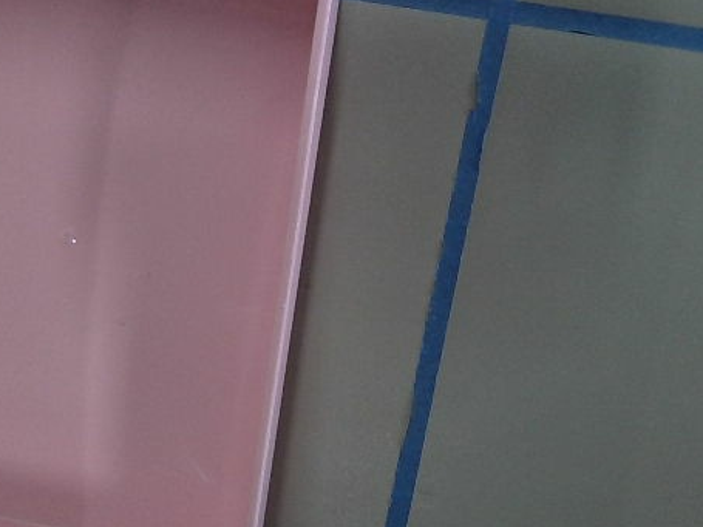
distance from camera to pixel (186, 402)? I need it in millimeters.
351

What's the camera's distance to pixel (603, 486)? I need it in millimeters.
347

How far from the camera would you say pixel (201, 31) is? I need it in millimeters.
333

